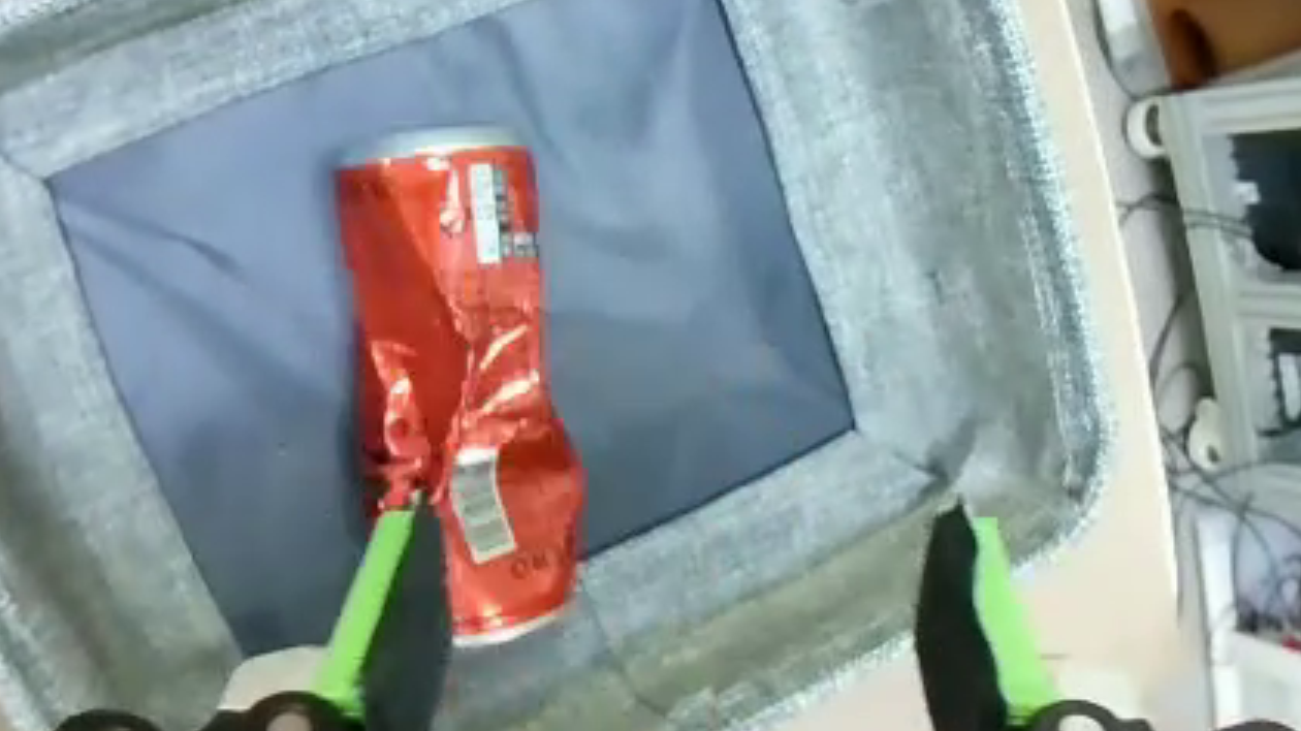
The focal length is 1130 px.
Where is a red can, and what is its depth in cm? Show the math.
Position in the image: (438, 205)
Edges: (419, 135), (503, 639)
Apparent span = sqrt((503 - 419)^2 + (639 - 135)^2) = 511 px
Real span: about 12.7 cm
Depth = focal length * real span / apparent span = 1130 * 12.7 / 511 = 28.1 cm
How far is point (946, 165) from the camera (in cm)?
32.4
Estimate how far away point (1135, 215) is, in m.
1.477
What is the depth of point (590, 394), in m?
0.327
